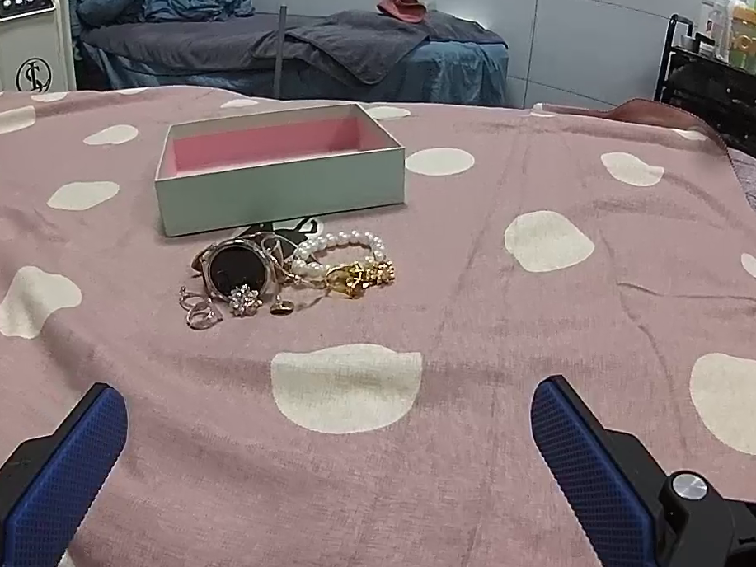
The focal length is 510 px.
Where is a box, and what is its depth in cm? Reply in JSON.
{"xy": [279, 169], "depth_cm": 38.1}
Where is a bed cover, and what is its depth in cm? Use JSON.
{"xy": [329, 544], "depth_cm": 15.4}
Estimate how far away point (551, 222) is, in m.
0.350
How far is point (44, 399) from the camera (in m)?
0.215
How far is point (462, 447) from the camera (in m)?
0.188
